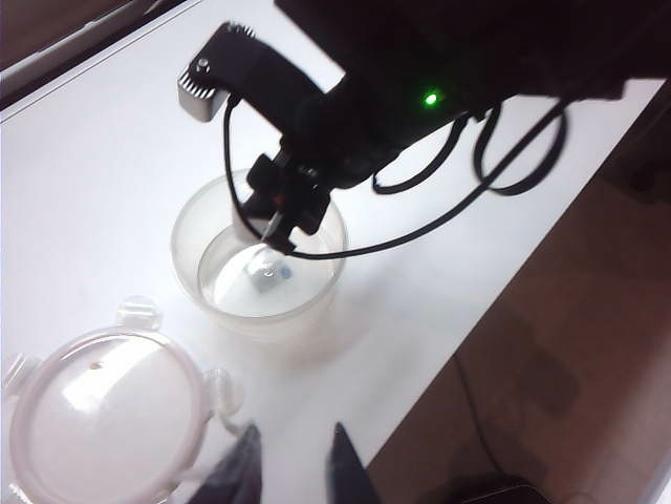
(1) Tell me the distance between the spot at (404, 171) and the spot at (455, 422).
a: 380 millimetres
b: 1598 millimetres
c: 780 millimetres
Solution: c
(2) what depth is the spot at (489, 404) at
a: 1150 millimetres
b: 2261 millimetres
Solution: a
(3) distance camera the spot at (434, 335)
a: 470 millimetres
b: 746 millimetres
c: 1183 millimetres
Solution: a
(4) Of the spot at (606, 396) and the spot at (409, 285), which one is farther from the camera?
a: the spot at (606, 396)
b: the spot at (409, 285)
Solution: a
